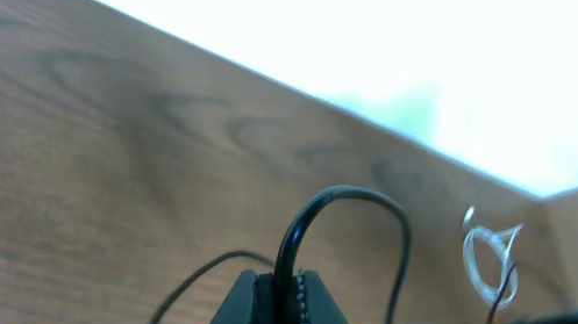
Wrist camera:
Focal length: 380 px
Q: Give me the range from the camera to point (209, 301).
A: Approximately 0.36 meters
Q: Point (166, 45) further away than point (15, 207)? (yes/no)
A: Yes
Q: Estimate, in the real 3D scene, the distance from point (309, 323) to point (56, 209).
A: Approximately 0.32 meters
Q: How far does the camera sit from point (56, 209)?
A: Approximately 0.32 meters
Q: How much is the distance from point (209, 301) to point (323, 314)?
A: Approximately 0.32 meters
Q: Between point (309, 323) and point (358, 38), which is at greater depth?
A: Point (358, 38)
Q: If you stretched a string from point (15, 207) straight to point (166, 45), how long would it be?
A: Approximately 0.24 meters
